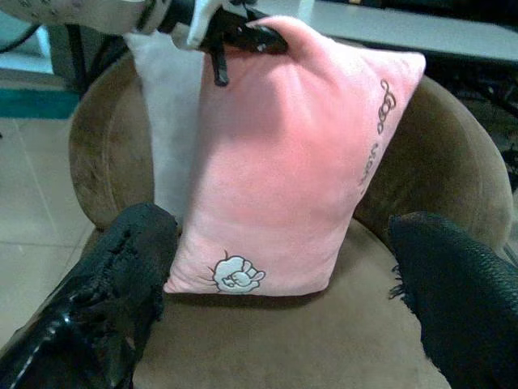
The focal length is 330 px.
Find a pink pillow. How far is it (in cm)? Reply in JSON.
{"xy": [282, 161], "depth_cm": 41.2}
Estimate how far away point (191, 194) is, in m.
0.456
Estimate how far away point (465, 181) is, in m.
0.564
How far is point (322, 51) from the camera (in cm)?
37.6
